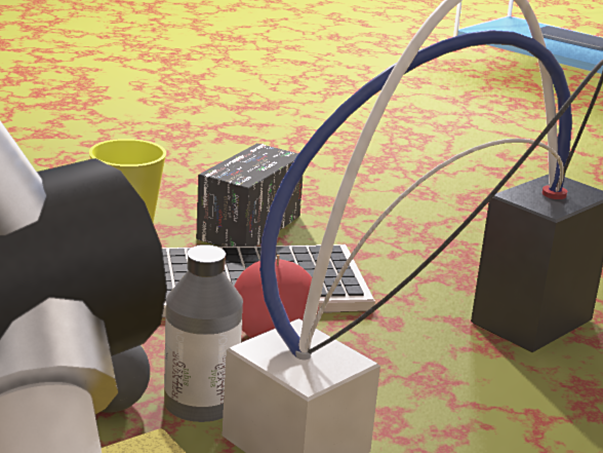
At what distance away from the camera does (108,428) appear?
87.2 centimetres

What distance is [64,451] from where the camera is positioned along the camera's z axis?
491 millimetres

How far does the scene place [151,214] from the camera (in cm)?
122.0

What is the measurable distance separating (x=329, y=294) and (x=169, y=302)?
14.4cm

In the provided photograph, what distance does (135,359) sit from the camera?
870 mm

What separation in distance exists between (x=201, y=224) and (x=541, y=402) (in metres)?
0.435

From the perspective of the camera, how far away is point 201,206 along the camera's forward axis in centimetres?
118.9

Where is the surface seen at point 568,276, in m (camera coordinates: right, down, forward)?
(0.254, 0.048, 1.027)

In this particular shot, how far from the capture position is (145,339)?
0.587m

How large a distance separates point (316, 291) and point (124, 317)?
0.285 metres

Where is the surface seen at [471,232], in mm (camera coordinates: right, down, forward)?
(201, 7, 1279)

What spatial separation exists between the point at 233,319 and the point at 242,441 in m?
0.096

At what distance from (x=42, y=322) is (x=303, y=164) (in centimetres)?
40.2

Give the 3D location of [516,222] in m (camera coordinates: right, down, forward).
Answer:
(0.200, -0.004, 1.005)

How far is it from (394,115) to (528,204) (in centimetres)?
68.5

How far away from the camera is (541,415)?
3.066ft

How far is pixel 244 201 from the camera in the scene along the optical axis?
1.159 metres

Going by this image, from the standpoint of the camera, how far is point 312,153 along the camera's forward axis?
2.895ft
